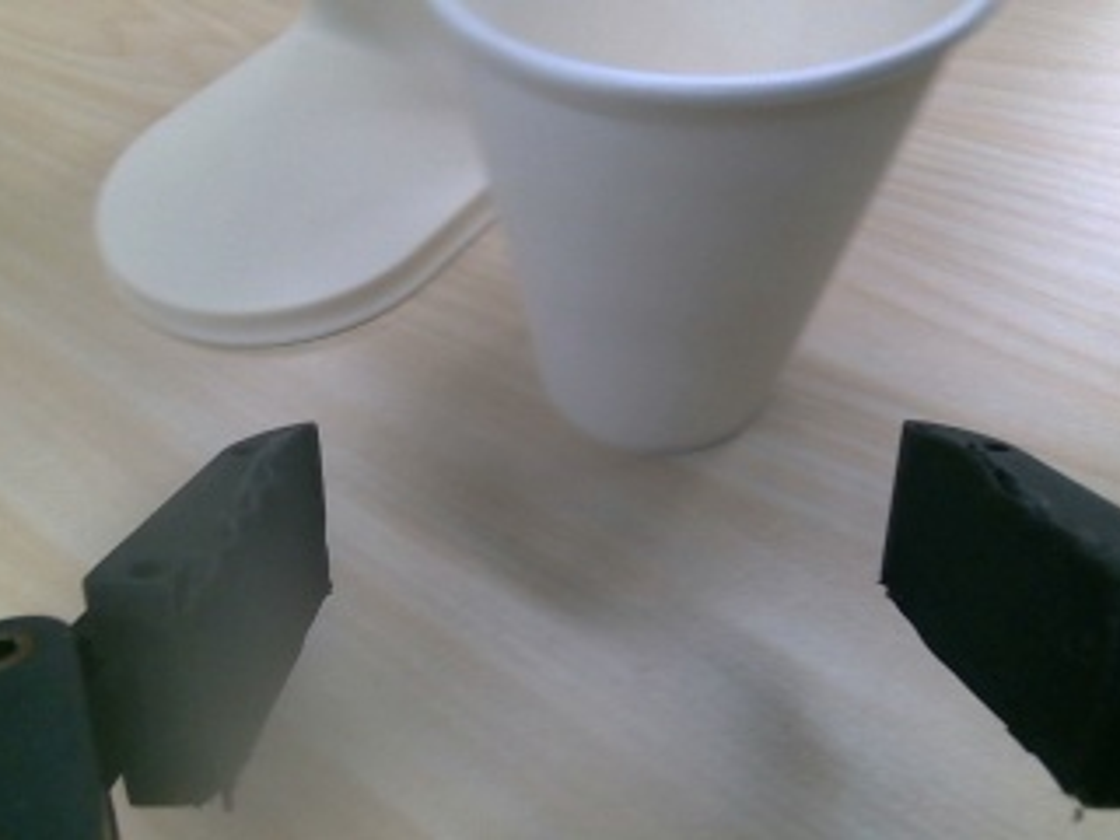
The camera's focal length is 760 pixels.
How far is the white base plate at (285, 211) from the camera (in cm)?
21.4
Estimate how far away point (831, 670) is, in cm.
13.4
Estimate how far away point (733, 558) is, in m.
0.147
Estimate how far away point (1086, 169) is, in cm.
20.1
